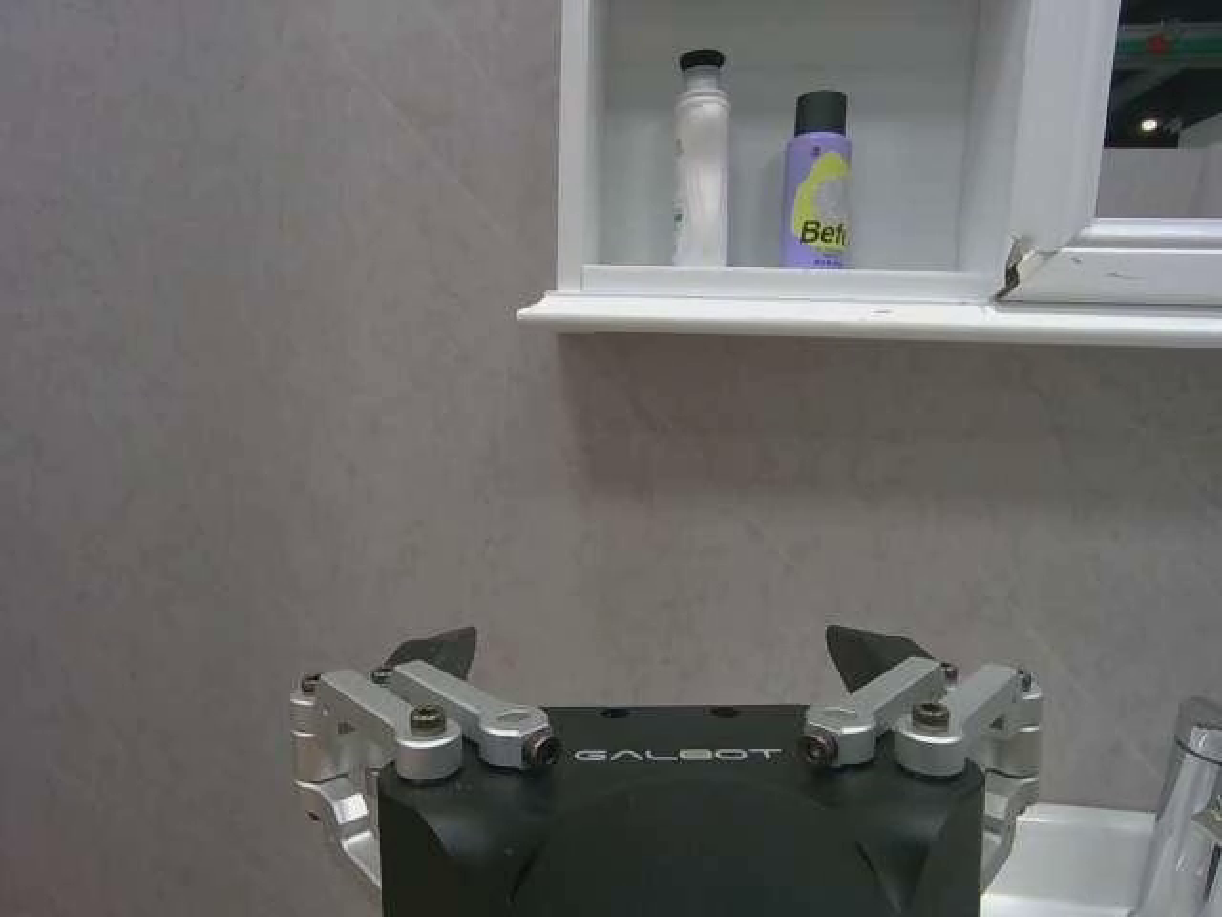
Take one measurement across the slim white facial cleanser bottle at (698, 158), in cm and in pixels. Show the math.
Real span ~ 3.5 cm
Opposite edges: (677, 158), (729, 158)
Span in the image = 729 - 677 = 52 px
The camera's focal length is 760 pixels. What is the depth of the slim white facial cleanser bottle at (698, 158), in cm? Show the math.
Depth = focal length * real span / span in the image = 760 * 3.5 / 52 = 51.2 cm
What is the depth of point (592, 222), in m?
0.532
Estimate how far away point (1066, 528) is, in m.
0.560
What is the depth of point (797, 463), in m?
0.582
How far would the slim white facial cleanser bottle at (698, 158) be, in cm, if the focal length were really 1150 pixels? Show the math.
Depth = focal length * real span / span in the image = 1150 * 3.5 / 52 = 77.4 cm
